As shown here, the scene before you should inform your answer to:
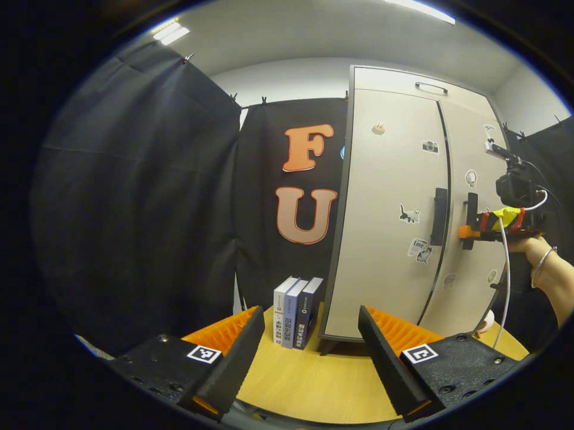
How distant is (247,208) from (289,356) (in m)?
0.890

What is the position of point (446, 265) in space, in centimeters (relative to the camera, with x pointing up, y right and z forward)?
(-14.3, 38.7, 33.5)

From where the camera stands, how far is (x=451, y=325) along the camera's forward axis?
0.304m

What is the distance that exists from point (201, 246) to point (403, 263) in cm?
88.7

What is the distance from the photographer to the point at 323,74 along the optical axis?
3.453ft

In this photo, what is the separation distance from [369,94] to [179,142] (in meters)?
0.774

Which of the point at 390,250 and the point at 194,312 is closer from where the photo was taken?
the point at 390,250

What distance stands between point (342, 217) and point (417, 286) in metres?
0.283

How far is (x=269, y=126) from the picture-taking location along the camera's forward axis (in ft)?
3.570

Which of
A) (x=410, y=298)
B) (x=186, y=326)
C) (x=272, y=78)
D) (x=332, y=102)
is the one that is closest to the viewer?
(x=410, y=298)

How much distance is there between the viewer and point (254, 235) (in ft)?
3.609

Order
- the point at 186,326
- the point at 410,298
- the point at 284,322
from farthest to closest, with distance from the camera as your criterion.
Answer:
the point at 186,326, the point at 284,322, the point at 410,298

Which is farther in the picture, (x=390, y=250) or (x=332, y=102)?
(x=332, y=102)

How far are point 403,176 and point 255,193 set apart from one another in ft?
2.777

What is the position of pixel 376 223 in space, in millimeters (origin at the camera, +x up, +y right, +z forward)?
(-23, 205, 405)

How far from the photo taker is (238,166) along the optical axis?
3.701ft

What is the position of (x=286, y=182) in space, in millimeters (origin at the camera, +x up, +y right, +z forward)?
(203, -7, 1039)

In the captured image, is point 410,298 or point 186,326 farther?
point 186,326

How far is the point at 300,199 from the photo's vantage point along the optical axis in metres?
1.007

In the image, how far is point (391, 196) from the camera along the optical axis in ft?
1.290

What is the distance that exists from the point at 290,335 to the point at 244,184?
920 millimetres

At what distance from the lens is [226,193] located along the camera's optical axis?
1.072 meters

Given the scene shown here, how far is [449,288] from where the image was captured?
32.5cm
